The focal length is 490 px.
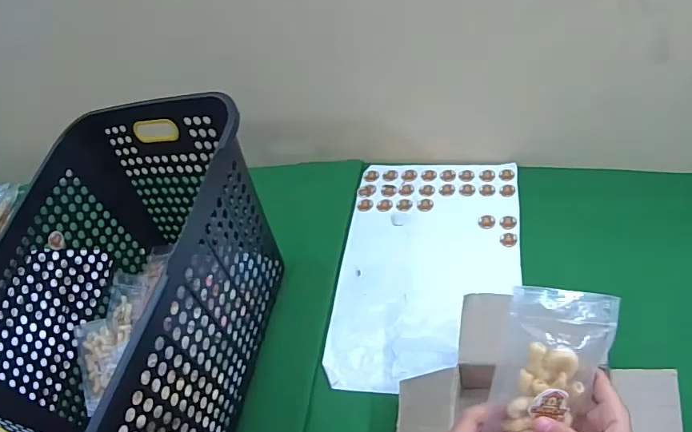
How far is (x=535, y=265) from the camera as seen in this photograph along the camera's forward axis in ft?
2.62

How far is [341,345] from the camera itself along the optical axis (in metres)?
0.79

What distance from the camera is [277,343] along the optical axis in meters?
0.80

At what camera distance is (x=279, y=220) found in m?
1.00

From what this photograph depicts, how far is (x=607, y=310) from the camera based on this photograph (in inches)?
13.31

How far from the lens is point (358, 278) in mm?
873

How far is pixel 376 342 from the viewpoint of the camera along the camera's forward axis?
0.78 m

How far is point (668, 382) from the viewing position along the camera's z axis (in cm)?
52.0

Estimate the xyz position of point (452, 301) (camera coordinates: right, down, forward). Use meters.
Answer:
(0.176, 0.144, 0.803)

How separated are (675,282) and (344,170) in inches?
27.75

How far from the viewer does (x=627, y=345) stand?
0.67 m

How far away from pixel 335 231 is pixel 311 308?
17.5 cm

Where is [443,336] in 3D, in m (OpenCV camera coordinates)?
(0.151, 0.194, 0.757)

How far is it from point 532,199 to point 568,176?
108 millimetres

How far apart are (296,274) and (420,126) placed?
0.37 metres

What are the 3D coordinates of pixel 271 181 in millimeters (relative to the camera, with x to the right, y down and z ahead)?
(-168, -77, 1095)
